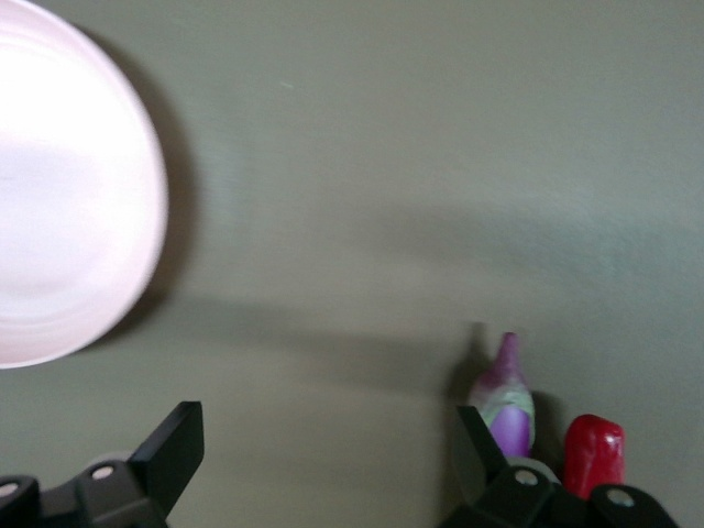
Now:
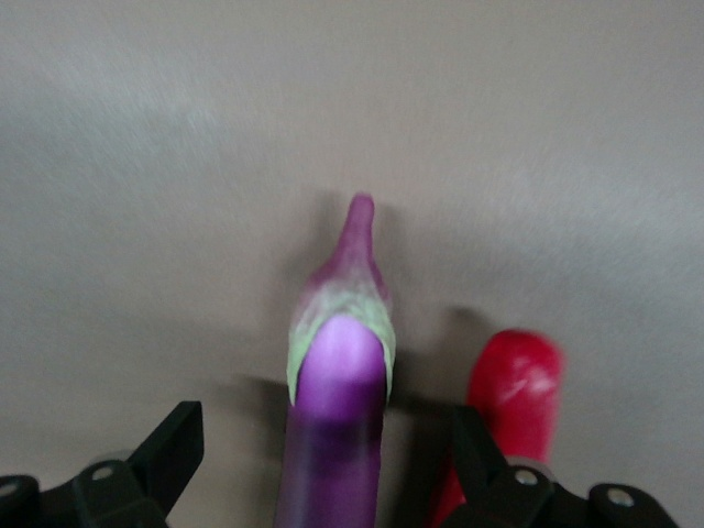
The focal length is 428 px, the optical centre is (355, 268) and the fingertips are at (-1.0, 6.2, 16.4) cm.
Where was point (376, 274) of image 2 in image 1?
[523, 380]
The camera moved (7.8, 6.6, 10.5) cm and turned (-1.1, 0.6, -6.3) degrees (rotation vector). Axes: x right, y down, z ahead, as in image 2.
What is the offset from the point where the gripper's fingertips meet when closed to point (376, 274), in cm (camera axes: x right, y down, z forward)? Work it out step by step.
Match in image 1: (523, 380)
Lens distortion: small
Corrected for the turn = (523, 380) rotated by (1.1, -0.6, 6.3) degrees = (504, 388)
Parallax in x = 504 - 376 = 128 px
Pixels from centre = 504 - 355 = 149 px
Depth = (focal length × move right - pixels from centre × move ahead) / parallax = (428 × 7.8 - 149 × 10.5) / 128 = (3338.4 - 1564.5) / 128 = 1773.9 / 128 = 13.9 cm
Right of the camera = (x - centre x) × depth / focal length = (376 - 355) × 13.9 / 428 = 0.7 cm
Down from the camera = (y - centre y) × depth / focal length = (274 - 268) × 13.9 / 428 = 0.2 cm
From the fingertips = (right, down, depth) - fingertips = (0.7, 0.2, 13.9) - (-1.0, 6.2, 16.4) = (1.7, -6.0, -2.5) cm
Would the fingertips close on that exact spot? no
